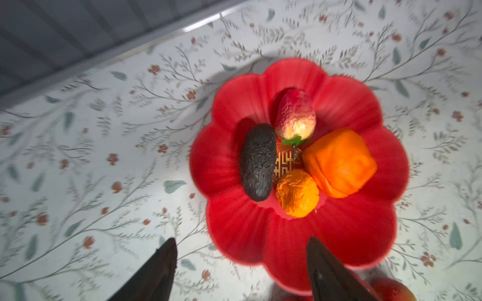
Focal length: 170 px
Query: To push the blocky orange fruit near x=339, y=162 aside, should the gripper travel along the right or left part of the frame?
Result: right
Query: If pixel rows were numbered from the bottom of the photo upward, which of the wrinkled small orange near x=297, y=194 or the pink-cream peach would sit on a lower-numbered row?
Result: the wrinkled small orange
Query: Calling sorted(objects, key=lambda o: o.y) on pixel coordinates with y pointing down, which is last, the pink-cream peach or the wrinkled small orange near x=297, y=194?
Result: the wrinkled small orange
Query: Which side of the frame should the arm head for if it wants to touch the blocky orange fruit near x=339, y=162: left or right?
Result: right
